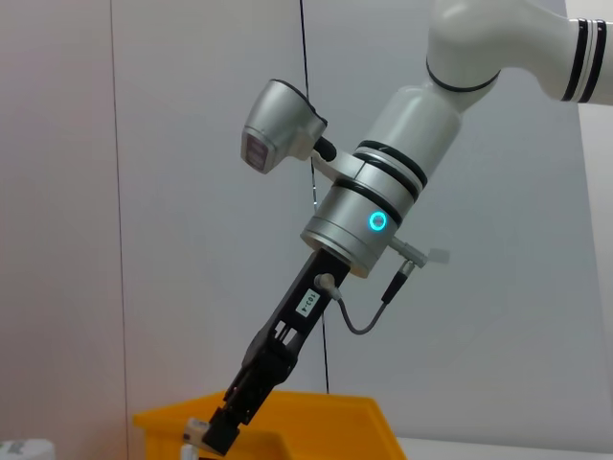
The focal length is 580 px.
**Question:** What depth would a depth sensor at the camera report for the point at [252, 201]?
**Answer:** 32.3 in

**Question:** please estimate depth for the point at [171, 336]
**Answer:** 26.1 in

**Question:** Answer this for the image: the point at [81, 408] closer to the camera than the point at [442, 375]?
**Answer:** Yep

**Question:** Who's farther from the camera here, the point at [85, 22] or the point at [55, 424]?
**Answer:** The point at [85, 22]

